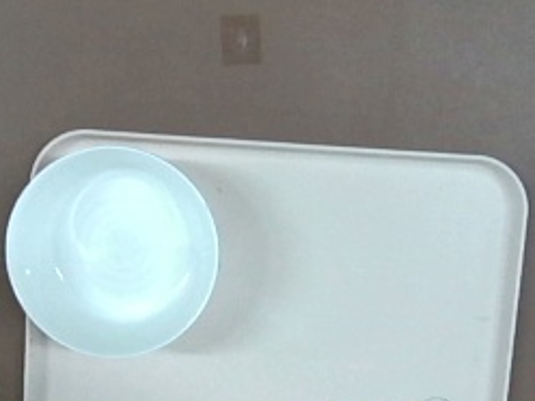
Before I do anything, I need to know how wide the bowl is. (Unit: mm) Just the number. 118
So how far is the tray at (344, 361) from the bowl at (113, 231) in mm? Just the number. 167
